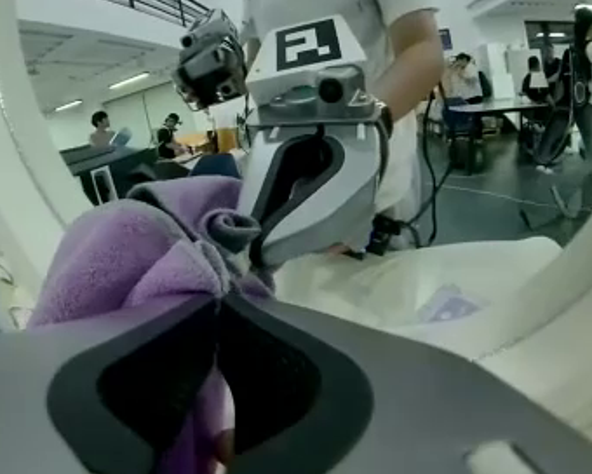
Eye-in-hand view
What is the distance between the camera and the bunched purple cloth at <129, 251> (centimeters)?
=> 10.2 centimeters
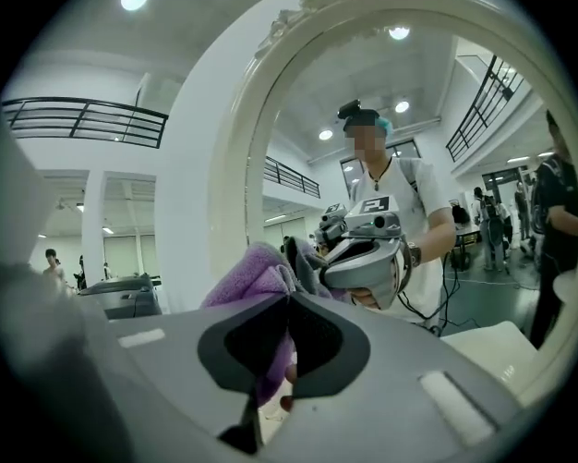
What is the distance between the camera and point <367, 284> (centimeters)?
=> 14.9 centimeters
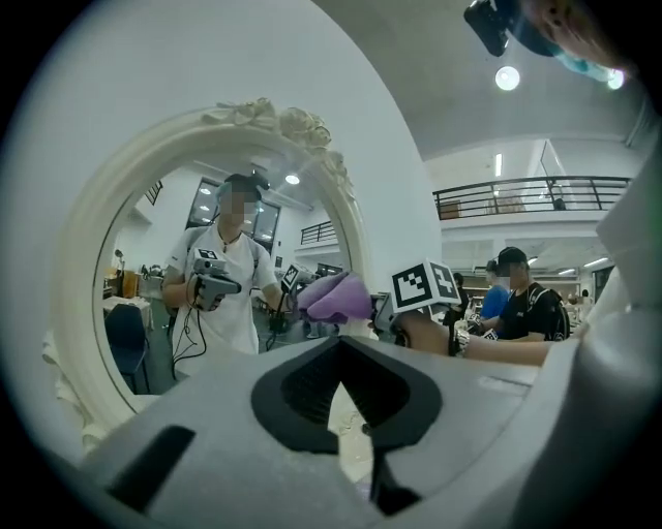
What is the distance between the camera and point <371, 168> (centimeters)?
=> 42.1 centimeters
